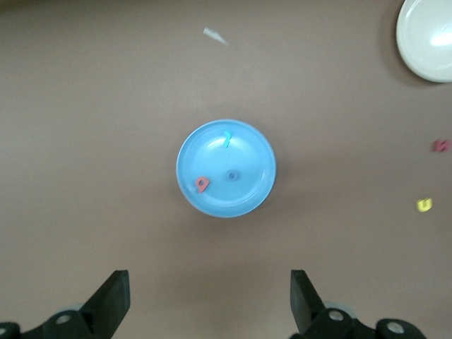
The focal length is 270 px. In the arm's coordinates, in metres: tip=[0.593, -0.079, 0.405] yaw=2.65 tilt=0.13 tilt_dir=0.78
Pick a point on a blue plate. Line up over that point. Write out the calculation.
Blue plate: pixel (227, 162)
Spot straight below the gripper: (230, 161)
Error right in the picture: about -0.008 m
Error up in the picture: about -0.003 m
Picture right, in the arm's axes = (cos(yaw), sin(yaw)) = (cos(2.65), sin(2.65)) = (-0.882, 0.472)
Picture up, in the arm's axes = (-sin(yaw), cos(yaw)) = (-0.472, -0.882)
Move = error right * picture right + error up * picture up = -0.008 * (-0.882, 0.472) + (-0.003) * (-0.472, -0.882) = (0.008, -0.001) m
Goal = tip + move = (0.593, -0.079) + (0.008, -0.001) = (0.601, -0.080) m
Length of the move = sqrt(0.008^2 + (-0.001)^2) = 0.008 m
Lined up before the move (within 0.02 m)? 0.008 < 0.02, so yes
